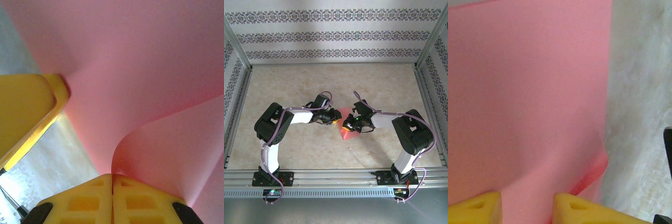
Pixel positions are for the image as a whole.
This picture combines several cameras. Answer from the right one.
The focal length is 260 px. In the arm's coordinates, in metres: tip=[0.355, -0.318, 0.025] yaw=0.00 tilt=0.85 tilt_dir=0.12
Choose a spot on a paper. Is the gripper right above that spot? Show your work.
Paper: pixel (516, 95)
Spot straight below the gripper: (510, 194)
Offset right in the image ~ 0.003 m
Offset up in the image ~ 0.039 m
Image right, in the arm's axes = (cos(yaw), sin(yaw)) = (cos(0.00), sin(0.00)) = (1.000, 0.000)
Image up, in the arm's axes = (-sin(yaw), cos(yaw)) = (0.000, 1.000)
Move = offset right * image right + offset up * image up = 0.003 * (1.000, 0.000) + 0.039 * (0.000, 1.000) = (0.003, 0.039) m
Goal = tip + move = (0.355, -0.318) + (0.003, 0.039) = (0.358, -0.279) m
Length of the move = sqrt(0.003**2 + 0.039**2) = 0.039 m
Lined up (within 0.02 m)? 0.039 >= 0.02, so no
